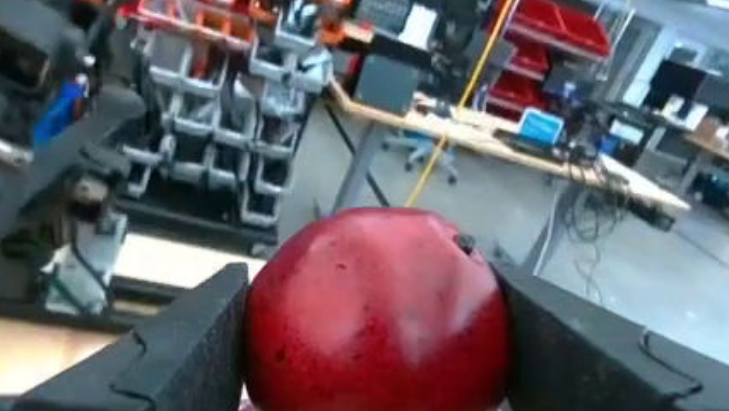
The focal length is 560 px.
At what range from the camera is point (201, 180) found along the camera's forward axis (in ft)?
7.210

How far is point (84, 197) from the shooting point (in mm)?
349

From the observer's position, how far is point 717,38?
527.3 centimetres

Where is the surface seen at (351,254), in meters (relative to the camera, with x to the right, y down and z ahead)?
(-0.002, 0.008, 0.092)

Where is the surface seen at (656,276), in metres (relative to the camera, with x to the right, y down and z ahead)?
(1.962, 0.478, 3.958)

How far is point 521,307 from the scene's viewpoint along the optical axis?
0.092 m

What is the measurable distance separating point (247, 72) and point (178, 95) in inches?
10.94

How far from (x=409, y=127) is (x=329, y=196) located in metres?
1.112

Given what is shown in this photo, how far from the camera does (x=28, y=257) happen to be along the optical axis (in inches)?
18.20

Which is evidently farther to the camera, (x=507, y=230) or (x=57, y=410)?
(x=507, y=230)

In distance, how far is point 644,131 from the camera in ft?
17.067

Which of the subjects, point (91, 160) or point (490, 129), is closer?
point (91, 160)

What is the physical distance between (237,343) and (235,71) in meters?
2.156

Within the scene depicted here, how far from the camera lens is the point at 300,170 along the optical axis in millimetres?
3393

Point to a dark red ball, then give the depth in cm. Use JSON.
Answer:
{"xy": [377, 350], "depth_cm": 8.6}

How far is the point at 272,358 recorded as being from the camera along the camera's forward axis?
0.090 m

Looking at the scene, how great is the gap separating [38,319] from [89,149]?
251mm

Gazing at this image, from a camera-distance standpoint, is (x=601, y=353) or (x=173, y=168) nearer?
(x=601, y=353)
